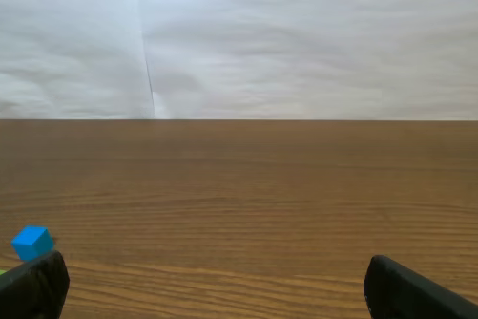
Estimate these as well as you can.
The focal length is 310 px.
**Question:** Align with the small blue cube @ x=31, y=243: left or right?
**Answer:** Left!

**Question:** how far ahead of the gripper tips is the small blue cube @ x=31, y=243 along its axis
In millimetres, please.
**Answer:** Approx. 181mm.

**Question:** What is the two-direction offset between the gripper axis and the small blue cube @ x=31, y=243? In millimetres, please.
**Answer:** Left: 199mm, then down: 147mm.

